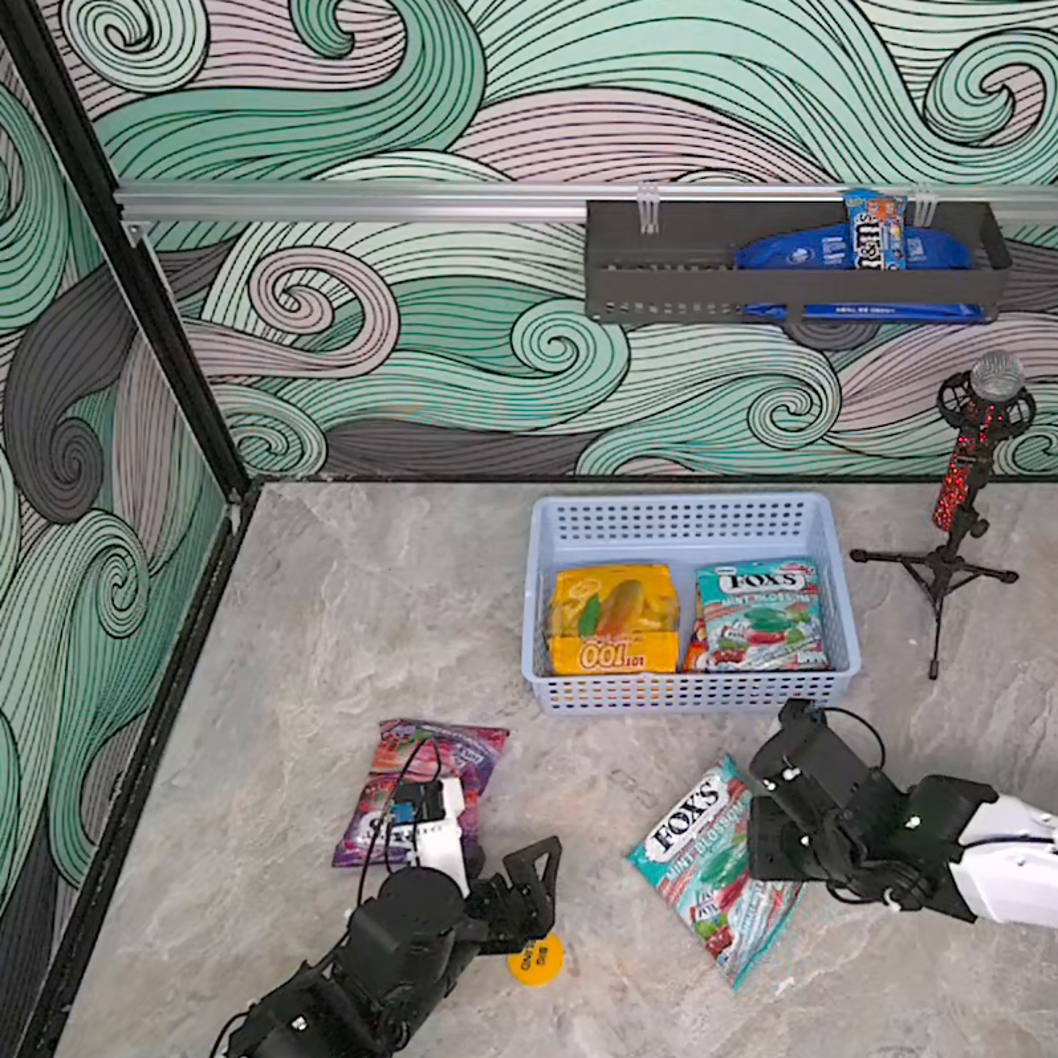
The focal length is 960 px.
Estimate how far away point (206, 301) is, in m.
1.081
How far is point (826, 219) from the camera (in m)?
0.968
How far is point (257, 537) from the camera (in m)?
1.185
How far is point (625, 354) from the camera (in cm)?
114.6
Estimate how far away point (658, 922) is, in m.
0.873
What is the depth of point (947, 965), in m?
0.851
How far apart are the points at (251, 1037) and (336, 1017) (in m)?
0.062
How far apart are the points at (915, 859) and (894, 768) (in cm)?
40.5
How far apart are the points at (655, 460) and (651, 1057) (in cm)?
70.7
